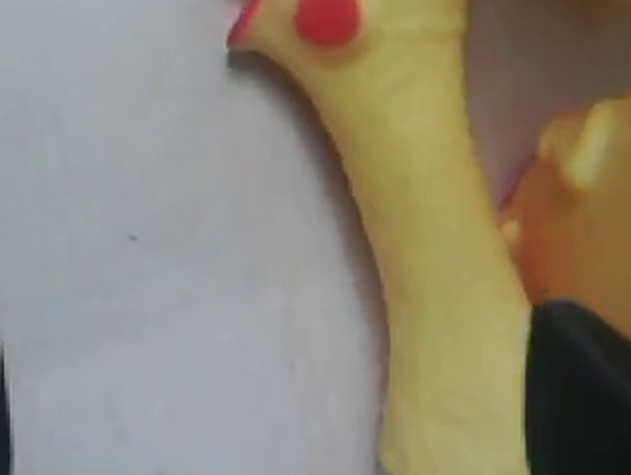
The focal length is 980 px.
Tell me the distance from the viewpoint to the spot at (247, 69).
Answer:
roughly 0.201 metres
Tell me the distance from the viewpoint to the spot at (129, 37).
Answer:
roughly 0.192 metres
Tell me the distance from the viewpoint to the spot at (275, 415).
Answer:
roughly 0.209 metres
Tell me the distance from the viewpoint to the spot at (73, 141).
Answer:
roughly 0.189 metres
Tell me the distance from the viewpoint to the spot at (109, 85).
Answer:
roughly 0.191 metres
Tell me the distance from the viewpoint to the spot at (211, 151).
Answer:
roughly 0.199 metres
